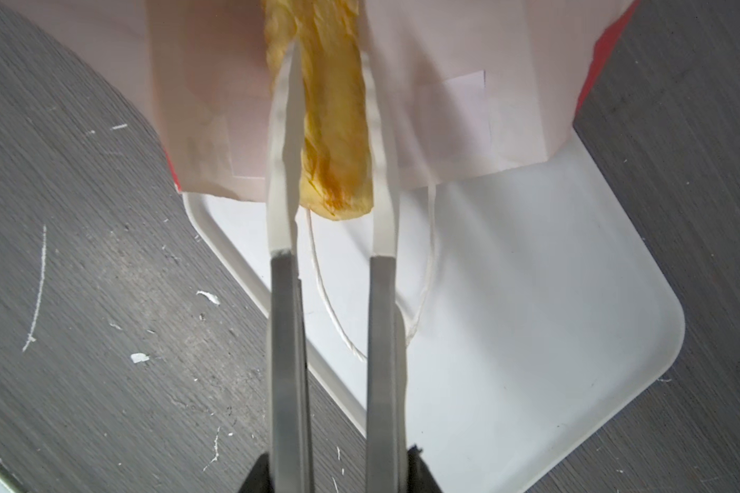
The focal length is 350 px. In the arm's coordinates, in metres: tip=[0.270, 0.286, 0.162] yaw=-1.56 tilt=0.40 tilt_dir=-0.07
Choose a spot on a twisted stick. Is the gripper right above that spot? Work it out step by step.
Twisted stick: pixel (335, 129)
Going straight down, the gripper lands at: (329, 332)
Gap right in the picture ≈ 0.003 m
Gap up in the picture ≈ 0.106 m
Picture right, in the arm's axes = (cos(yaw), sin(yaw)) = (cos(-1.56), sin(-1.56)) = (0.011, -1.000)
Picture up, in the arm's axes = (-sin(yaw), cos(yaw)) = (1.000, 0.011)
Move = gap right × picture right + gap up × picture up = 0.003 × (0.011, -1.000) + 0.106 × (1.000, 0.011) = (0.106, -0.002) m
New position = tip + move = (0.270, 0.286) + (0.106, -0.002) = (0.376, 0.284) m
Distance to move = √(0.106² + (-0.002)²) = 0.106 m
Lined up (within 0.02 m)? 0.106 ≥ 0.02, so no
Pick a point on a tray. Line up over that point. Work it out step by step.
Tray: pixel (541, 332)
Going straight down, the gripper lands at: (329, 332)
Gap right in the picture ≈ 0.150 m
Gap up in the picture ≈ -0.004 m
Picture right, in the arm's axes = (cos(yaw), sin(yaw)) = (cos(-1.56), sin(-1.56)) = (0.011, -1.000)
Picture up, in the arm's axes = (-sin(yaw), cos(yaw)) = (1.000, 0.011)
Move = gap right × picture right + gap up × picture up = 0.150 × (0.011, -1.000) + (-0.004) × (1.000, 0.011) = (-0.002, -0.150) m
New position = tip + move = (0.270, 0.286) + (-0.002, -0.150) = (0.268, 0.136) m
Distance to move = √((-0.002)² + (-0.150)²) = 0.150 m
Lined up to begin with (within 0.02 m)? 0.150 ≥ 0.02, so no
